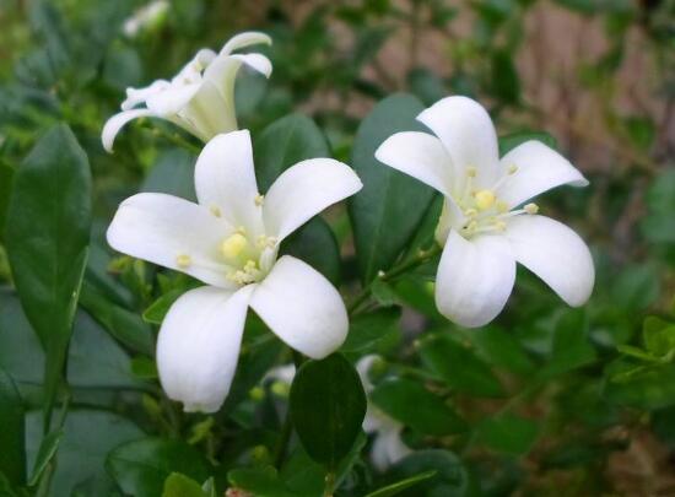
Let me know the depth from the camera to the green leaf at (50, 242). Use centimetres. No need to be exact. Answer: 17 cm
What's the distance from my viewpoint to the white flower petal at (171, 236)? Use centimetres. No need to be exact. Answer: 17 cm
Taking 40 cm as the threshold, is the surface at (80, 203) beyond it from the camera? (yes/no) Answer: no
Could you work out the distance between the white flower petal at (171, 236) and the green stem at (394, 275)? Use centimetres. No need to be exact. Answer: 3 cm
